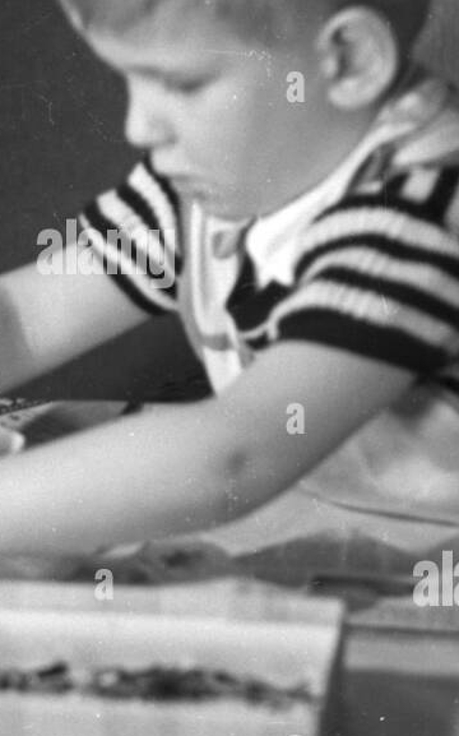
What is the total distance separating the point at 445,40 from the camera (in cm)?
69

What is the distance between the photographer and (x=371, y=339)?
28.1 inches

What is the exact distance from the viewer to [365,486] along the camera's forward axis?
2.50 ft

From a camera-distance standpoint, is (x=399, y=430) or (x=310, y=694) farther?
(x=399, y=430)

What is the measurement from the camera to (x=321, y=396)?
722 mm

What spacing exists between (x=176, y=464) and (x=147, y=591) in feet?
0.21

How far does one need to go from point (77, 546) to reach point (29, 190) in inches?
6.3

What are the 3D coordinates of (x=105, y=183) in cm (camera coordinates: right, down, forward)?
(-5, -8, 71)

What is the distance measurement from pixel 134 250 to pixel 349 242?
0.32 ft

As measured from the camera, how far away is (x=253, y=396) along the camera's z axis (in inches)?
28.6

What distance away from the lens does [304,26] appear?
2.20 feet

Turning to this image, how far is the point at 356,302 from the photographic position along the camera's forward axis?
707mm

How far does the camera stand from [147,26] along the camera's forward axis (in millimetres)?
684

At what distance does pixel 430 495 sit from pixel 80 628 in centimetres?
20

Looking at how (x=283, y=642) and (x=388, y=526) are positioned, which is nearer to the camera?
(x=283, y=642)

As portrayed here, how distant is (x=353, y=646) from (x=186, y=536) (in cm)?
9

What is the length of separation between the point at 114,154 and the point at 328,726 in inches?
10.2

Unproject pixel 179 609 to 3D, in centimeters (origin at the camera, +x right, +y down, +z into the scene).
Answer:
(-2, 10, 67)

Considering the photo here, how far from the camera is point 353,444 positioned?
2.44 feet

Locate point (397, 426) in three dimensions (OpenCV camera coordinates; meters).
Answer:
(0.08, 0.03, 0.75)

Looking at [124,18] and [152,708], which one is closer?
[152,708]
